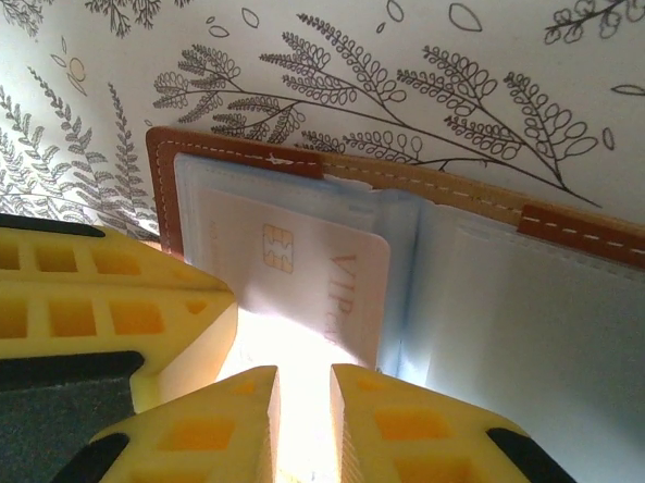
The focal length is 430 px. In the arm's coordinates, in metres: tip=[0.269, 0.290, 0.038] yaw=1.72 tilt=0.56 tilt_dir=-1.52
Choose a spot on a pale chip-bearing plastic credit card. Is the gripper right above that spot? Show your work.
Pale chip-bearing plastic credit card: at (308, 277)
Spot straight below the gripper: (333, 350)
Gap right in the picture: about -0.007 m
Gap up in the picture: about 0.017 m
Picture right, in the arm's axes = (cos(yaw), sin(yaw)) = (cos(1.72), sin(1.72)) = (-0.149, 0.989)
Picture up, in the arm's axes = (-sin(yaw), cos(yaw)) = (-0.989, -0.149)
Move = gap right * picture right + gap up * picture up = -0.007 * (-0.149, 0.989) + 0.017 * (-0.989, -0.149) = (-0.016, -0.009) m
New position = tip + move = (0.269, 0.290) + (-0.016, -0.009) = (0.253, 0.281) m
Distance to move = sqrt((-0.016)^2 + (-0.009)^2) = 0.018 m
Lined up (within 0.02 m)? 0.018 < 0.02, so yes
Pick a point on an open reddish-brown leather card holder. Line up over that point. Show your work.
Open reddish-brown leather card holder: at (221, 152)
Spot straight below the gripper: (333, 350)
Gap right in the picture: about -0.039 m
Gap up in the picture: about 0.042 m
Picture right, in the arm's axes = (cos(yaw), sin(yaw)) = (cos(1.72), sin(1.72)) = (-0.149, 0.989)
Picture up, in the arm's axes = (-sin(yaw), cos(yaw)) = (-0.989, -0.149)
Move = gap right * picture right + gap up * picture up = -0.039 * (-0.149, 0.989) + 0.042 * (-0.989, -0.149) = (-0.036, -0.045) m
New position = tip + move = (0.269, 0.290) + (-0.036, -0.045) = (0.233, 0.245) m
Distance to move = sqrt((-0.036)^2 + (-0.045)^2) = 0.058 m
Lined up before the move (within 0.02 m)? 0.058 >= 0.02, so no
